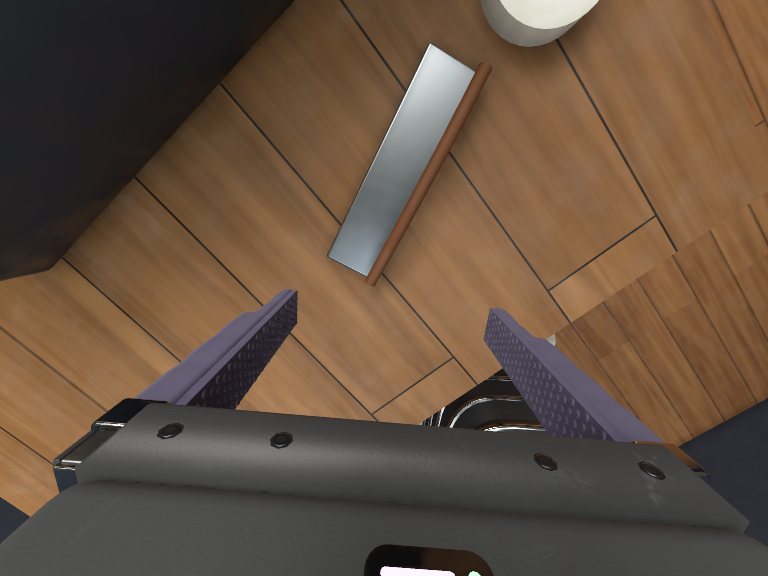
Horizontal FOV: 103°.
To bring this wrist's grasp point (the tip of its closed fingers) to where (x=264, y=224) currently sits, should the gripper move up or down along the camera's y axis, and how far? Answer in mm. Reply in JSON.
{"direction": "up", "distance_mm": 86}

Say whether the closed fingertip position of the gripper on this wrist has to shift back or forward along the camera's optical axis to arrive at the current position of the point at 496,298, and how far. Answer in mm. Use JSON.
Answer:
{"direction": "forward", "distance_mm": 137}

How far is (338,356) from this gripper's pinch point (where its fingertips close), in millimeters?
182

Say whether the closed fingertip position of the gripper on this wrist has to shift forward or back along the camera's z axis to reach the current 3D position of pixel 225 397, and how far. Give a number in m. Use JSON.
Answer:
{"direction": "back", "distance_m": 0.094}

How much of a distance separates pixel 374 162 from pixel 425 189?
6.2cm

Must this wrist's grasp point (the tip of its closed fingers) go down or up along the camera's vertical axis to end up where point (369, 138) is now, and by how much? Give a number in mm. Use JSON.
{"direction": "up", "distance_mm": 165}

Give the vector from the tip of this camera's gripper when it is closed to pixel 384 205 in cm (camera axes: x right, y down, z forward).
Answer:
(-0.5, -10.2, 10.1)

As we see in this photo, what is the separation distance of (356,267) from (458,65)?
210 mm

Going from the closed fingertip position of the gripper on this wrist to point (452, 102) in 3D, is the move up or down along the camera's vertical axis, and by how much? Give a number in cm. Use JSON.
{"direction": "up", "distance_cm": 19.1}

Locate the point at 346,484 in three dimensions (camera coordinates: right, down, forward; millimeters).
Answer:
(-7, 37, 58)

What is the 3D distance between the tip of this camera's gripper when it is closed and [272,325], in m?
0.08

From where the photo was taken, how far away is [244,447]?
6.4 centimetres

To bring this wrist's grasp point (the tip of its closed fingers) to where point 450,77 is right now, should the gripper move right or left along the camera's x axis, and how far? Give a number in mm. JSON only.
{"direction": "right", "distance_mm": 55}

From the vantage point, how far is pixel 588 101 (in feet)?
0.94

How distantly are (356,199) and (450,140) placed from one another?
0.339ft

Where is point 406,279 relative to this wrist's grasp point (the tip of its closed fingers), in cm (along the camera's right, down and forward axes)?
(1.9, -2.8, 13.1)

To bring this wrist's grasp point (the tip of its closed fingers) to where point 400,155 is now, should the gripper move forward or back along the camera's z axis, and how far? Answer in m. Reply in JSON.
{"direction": "forward", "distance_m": 0.088}

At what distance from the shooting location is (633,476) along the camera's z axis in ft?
0.22

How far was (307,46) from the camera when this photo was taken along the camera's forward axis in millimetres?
277

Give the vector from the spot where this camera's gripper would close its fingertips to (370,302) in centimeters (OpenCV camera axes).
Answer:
(-2.1, -0.2, 13.9)
